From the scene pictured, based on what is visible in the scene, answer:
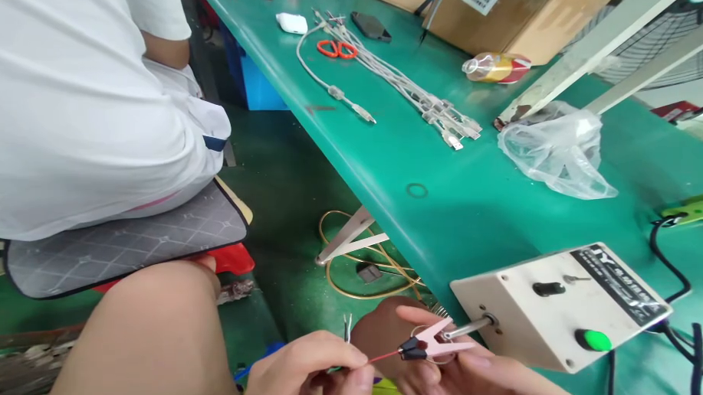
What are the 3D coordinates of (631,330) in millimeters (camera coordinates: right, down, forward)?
(225, 142, 182)

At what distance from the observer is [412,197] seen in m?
0.309

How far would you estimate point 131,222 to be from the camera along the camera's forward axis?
1.425ft

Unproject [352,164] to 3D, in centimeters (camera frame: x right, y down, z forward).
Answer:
(0.1, -5.5, 32.4)

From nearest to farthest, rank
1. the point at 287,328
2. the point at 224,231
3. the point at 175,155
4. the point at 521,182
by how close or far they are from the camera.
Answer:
the point at 175,155 → the point at 521,182 → the point at 224,231 → the point at 287,328

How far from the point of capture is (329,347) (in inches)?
5.01

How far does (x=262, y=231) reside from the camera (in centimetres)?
105.1

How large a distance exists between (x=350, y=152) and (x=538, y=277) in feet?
0.893

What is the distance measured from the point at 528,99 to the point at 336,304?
96.5 cm

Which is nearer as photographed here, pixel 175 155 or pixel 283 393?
pixel 283 393

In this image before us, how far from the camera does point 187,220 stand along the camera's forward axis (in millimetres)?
457

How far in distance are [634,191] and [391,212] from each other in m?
0.591

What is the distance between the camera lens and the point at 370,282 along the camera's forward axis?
0.954 m

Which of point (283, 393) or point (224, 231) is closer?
point (283, 393)

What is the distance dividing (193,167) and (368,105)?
1.056ft

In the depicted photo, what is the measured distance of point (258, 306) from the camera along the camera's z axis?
817 millimetres

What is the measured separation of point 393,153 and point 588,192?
0.318 m

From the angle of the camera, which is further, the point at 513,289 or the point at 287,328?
the point at 287,328

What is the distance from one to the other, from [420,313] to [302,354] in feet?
0.352

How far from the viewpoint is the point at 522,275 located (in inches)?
7.45

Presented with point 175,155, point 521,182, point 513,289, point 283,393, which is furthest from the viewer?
point 521,182

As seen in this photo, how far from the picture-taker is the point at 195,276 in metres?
0.305

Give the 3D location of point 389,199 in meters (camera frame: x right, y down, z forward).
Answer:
(0.046, 0.005, 0.297)
